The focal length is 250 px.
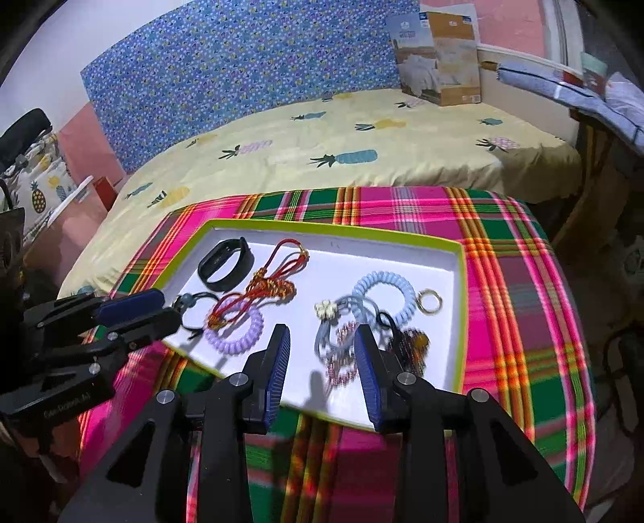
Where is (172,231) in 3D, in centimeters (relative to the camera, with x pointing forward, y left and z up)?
(34.4, 23.8, 6.3)

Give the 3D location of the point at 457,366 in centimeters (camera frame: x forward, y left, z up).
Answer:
(12.8, -8.4, -5.9)

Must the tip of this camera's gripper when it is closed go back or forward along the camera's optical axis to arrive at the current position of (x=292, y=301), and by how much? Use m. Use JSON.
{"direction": "forward", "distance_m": 0.083}

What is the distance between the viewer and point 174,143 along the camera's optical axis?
1076 mm

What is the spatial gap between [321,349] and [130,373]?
0.205 metres

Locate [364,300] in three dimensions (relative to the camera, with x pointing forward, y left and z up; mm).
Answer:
(194, -35, -24)

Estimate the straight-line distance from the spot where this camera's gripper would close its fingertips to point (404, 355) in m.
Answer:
0.055

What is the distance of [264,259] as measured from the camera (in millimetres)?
254

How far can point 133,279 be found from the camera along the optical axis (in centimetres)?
28.4

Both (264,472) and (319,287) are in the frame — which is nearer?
(264,472)

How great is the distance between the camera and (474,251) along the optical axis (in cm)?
20.8

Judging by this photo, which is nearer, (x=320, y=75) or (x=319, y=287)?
(x=319, y=287)

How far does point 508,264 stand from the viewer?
189 mm

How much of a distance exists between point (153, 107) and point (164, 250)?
1.208 m

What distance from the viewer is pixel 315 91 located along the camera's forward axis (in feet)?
3.559

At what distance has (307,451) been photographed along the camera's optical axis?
5.08 inches

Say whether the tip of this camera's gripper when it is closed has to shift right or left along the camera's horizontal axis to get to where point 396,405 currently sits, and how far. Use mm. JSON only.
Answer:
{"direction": "right", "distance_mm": 23}

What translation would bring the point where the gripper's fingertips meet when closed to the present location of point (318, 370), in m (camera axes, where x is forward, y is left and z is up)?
(0.038, 0.002, -0.035)

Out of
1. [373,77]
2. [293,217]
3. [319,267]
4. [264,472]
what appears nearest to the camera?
[264,472]

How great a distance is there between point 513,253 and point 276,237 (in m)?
0.251

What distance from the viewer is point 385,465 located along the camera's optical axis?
4.49 inches

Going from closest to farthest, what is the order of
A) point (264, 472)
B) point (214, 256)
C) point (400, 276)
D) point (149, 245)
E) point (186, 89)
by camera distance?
point (264, 472), point (400, 276), point (214, 256), point (149, 245), point (186, 89)

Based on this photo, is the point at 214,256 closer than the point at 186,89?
Yes

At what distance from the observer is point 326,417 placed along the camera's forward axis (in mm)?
124

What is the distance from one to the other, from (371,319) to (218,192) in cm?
53.6

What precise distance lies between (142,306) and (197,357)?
6.8 cm

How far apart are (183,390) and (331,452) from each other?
5.16 inches
